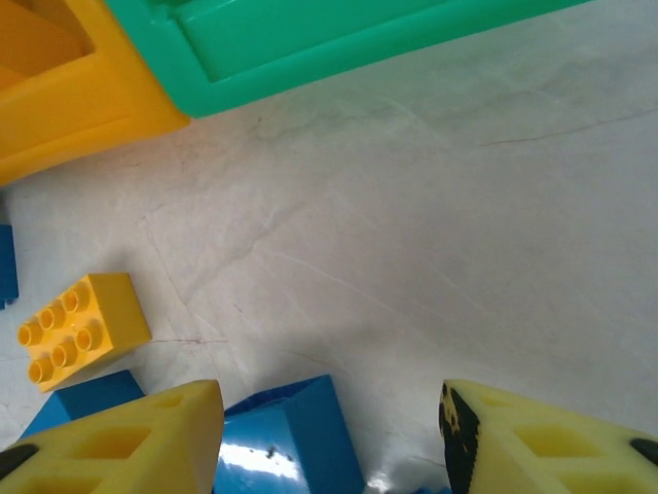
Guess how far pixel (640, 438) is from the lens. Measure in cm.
6.3 cm
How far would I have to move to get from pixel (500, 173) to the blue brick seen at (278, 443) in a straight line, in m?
0.098 m
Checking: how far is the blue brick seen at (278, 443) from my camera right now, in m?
0.108 m
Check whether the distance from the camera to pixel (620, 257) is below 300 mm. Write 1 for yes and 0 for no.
1
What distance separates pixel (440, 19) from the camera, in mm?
94 mm
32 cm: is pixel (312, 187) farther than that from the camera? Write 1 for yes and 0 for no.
0
